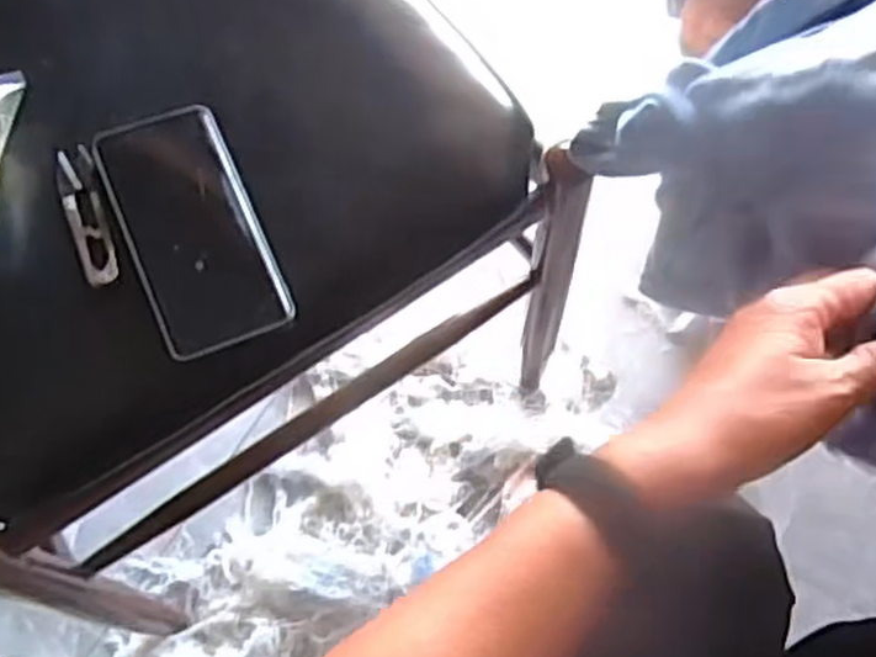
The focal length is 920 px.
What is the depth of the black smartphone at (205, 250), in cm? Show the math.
Edges: (144, 120), (235, 347)
True size across the view ≈ 15.3 cm
Size in pixels = √((235 − 144)² + (347 − 120)²) = 245 px
Distance from the camera = focal length × true size ÷ size in pixels = 920 × 15.3 ÷ 245 = 57.5 cm
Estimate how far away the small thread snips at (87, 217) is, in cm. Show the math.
Edges: (68, 150), (105, 287)
True size across the view ≈ 8.9 cm
Size in pixels = √((105 − 68)² + (287 − 150)²) = 142 px
Distance from the camera = focal length × true size ÷ size in pixels = 920 × 8.9 ÷ 142 = 57.7 cm
